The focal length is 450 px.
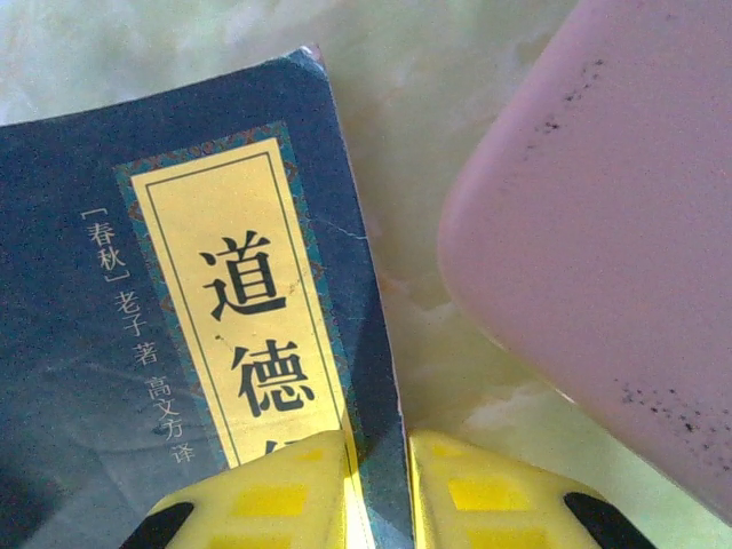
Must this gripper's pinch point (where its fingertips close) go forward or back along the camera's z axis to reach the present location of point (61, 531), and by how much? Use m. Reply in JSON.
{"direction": "forward", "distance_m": 0.032}

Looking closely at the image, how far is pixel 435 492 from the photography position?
0.065 meters

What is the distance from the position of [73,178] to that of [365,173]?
61 mm

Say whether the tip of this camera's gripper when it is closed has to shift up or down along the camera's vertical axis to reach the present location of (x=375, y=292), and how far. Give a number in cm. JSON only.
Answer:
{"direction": "up", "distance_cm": 3.3}

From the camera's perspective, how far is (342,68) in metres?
0.088

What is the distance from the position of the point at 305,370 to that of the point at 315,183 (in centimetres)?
3.7

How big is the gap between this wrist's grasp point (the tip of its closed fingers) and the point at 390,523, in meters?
0.017

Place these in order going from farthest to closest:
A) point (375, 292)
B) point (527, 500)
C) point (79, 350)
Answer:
point (79, 350), point (375, 292), point (527, 500)

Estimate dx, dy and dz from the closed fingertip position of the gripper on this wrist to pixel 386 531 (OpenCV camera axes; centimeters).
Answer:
(0.2, 1.9, 0.3)

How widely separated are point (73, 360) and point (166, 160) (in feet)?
0.197

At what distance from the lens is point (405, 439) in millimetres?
92

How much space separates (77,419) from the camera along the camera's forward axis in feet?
0.375

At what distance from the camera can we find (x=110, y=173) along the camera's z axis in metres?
0.090

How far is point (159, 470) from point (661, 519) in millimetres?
110

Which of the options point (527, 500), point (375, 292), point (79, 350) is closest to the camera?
point (527, 500)

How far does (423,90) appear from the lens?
0.273 ft

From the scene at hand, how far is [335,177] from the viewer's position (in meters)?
0.079

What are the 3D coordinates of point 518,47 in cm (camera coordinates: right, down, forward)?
(2.6, -4.0, 7.7)

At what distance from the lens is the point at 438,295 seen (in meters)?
0.089

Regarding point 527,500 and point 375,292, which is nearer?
point 527,500

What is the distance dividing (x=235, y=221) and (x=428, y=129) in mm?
41

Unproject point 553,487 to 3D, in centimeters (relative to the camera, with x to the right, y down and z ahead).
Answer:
(2.7, 3.1, 6.5)

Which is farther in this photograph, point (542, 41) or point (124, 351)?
point (124, 351)

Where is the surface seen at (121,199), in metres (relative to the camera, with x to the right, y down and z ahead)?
(-0.051, -0.016, 0.091)

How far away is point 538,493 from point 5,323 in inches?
5.02

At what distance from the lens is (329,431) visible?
0.287ft
